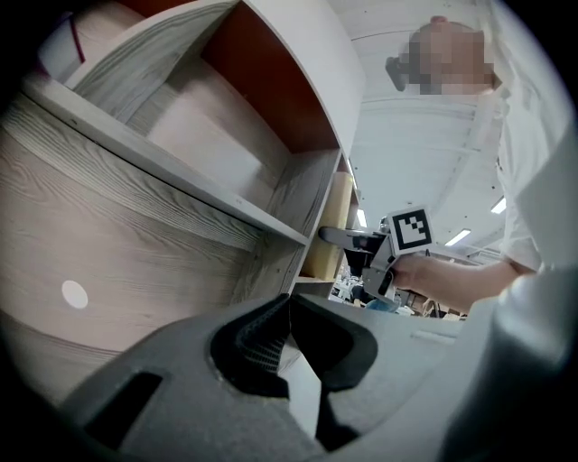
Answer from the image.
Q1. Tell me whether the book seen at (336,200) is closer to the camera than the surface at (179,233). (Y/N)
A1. N.

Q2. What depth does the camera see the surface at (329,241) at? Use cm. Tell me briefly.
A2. That's 25.4 centimetres.

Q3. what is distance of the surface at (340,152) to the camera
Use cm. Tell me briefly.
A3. It's about 25.6 centimetres away.

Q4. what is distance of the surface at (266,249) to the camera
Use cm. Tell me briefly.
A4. It's about 26.8 centimetres away.

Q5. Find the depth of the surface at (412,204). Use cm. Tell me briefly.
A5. Depth: 251.0 centimetres.

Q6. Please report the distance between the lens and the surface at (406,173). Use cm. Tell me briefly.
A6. The depth is 188.9 centimetres.

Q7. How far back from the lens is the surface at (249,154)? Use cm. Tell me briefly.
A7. It's 24.7 centimetres away.

